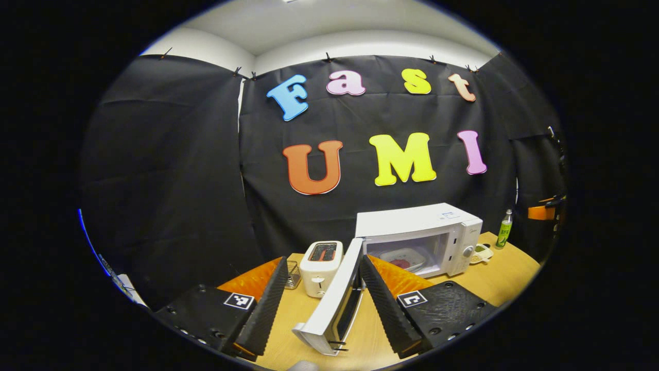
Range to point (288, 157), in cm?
80.3 centimeters
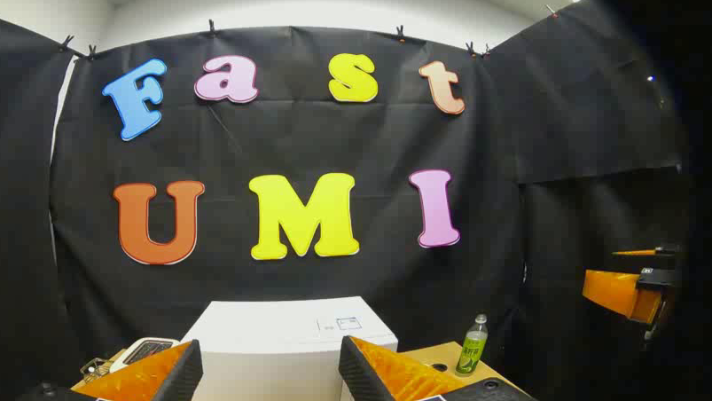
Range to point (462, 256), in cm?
94.8 centimeters
